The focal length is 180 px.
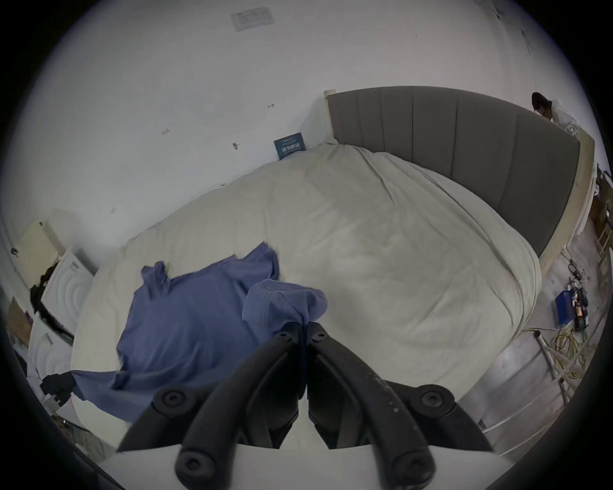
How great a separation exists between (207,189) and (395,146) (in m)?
1.026

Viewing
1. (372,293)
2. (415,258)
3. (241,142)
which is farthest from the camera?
(241,142)

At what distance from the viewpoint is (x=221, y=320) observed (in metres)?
0.314

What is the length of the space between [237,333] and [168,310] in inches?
9.20

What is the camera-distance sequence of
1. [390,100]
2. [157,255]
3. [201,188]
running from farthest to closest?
1. [201,188]
2. [157,255]
3. [390,100]

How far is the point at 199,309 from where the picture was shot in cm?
34.1

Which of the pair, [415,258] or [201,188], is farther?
[201,188]

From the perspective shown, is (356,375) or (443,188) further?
(443,188)

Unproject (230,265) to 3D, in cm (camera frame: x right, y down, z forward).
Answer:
(-16.8, 4.5, 37.8)

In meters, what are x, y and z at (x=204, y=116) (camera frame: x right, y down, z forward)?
(-0.559, -0.707, 0.723)

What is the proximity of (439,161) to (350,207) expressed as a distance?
0.304 metres

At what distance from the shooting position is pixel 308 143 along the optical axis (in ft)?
3.384

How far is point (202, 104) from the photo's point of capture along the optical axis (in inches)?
26.53

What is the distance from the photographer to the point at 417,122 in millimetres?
390

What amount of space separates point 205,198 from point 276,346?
0.992 metres

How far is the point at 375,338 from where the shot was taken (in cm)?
24.1

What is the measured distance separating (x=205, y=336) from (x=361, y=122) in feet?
2.983

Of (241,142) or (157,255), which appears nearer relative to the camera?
(157,255)

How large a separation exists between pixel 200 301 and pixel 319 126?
3.689ft

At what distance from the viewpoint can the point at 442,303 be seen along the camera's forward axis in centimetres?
24.1

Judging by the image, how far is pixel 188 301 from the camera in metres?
0.363

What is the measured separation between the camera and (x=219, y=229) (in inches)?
21.95

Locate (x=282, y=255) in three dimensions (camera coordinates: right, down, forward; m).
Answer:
(-0.054, 0.022, 0.402)
